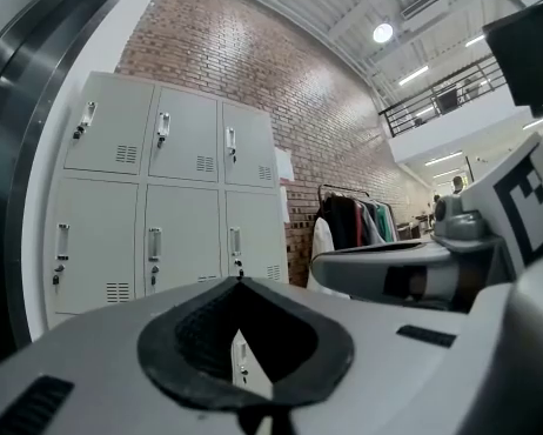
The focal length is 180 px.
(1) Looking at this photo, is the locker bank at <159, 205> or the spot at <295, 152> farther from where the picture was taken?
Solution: the spot at <295, 152>
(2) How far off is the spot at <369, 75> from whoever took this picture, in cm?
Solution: about 418.3 cm
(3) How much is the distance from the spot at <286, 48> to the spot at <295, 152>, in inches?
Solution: about 75.0 in
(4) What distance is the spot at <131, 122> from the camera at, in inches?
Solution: about 17.6 in
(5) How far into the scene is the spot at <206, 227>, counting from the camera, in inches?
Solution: about 23.5 in
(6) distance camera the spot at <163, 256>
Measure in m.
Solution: about 0.495 m
